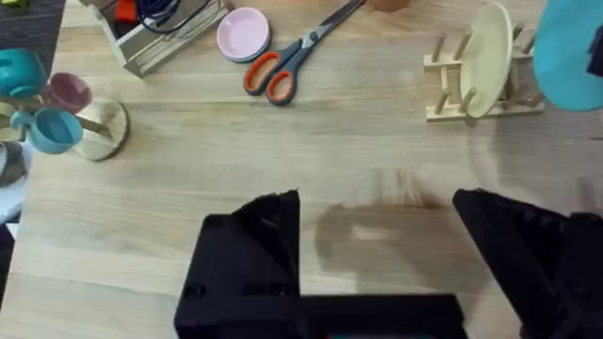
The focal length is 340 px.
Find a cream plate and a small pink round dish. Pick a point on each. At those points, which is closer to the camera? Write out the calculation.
Cream plate: at (488, 59), depth ≈ 35.1 cm
Small pink round dish: at (243, 34), depth ≈ 49.9 cm
Depths: 35.1 < 49.9
Answer: cream plate
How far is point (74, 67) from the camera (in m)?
0.576
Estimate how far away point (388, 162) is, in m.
0.430
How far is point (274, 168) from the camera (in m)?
0.463
